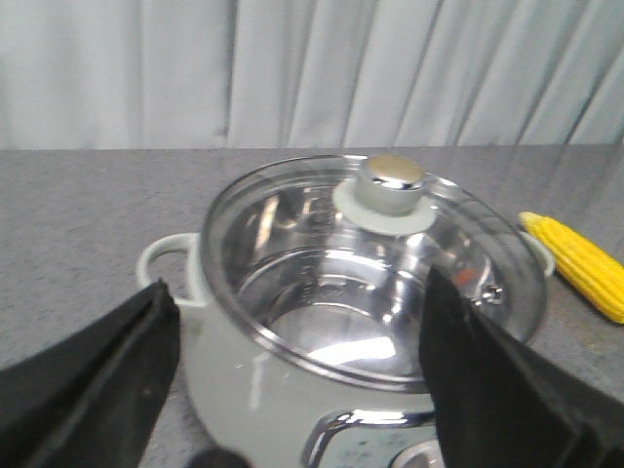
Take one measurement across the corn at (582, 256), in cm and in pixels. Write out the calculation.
Actual size ~ 4.9 cm
Edge pixels: (564, 276), (594, 244)
Size in pixels = sqrt((594 - 564)**2 + (276 - 244)**2) = 44 px
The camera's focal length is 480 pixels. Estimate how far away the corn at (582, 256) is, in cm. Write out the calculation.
Distance = focal length * actual size / size in pixels = 480 * 4.9 / 44 = 53.5 cm
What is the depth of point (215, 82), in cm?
65.4
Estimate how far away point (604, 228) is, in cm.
68.0
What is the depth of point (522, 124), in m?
0.873
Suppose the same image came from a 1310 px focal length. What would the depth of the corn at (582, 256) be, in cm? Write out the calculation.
Distance = focal length * actual size / size in pixels = 1310 * 4.9 / 44 = 145.9 cm
